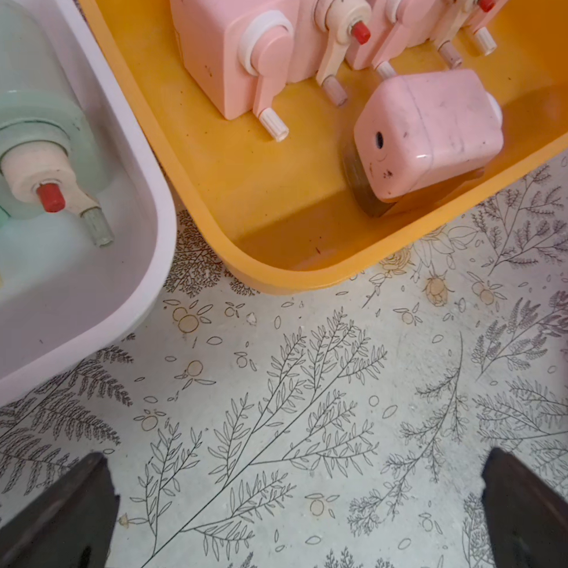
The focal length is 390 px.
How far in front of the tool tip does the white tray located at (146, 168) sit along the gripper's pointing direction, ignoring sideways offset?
0.108 meters forward.

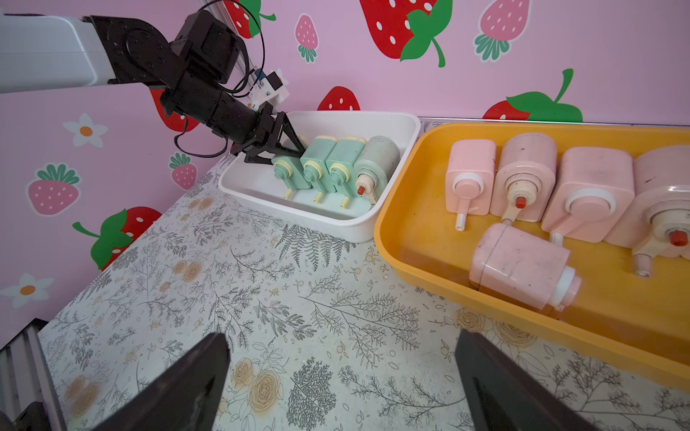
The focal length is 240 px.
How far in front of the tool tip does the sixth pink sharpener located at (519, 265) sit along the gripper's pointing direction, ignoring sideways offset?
0.108 meters forward.

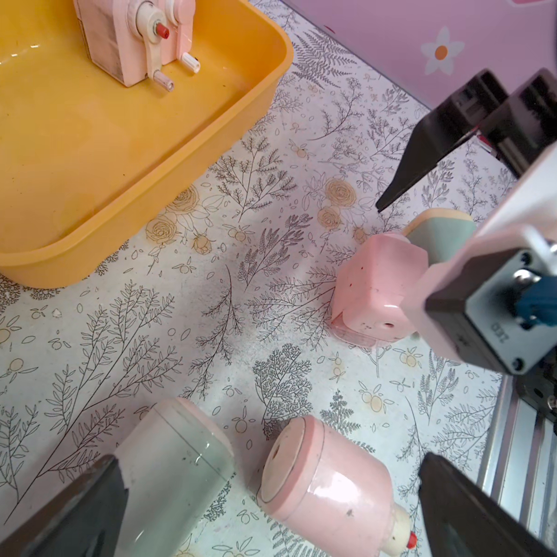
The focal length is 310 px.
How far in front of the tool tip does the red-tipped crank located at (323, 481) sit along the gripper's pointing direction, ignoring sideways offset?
0.035 meters forward.

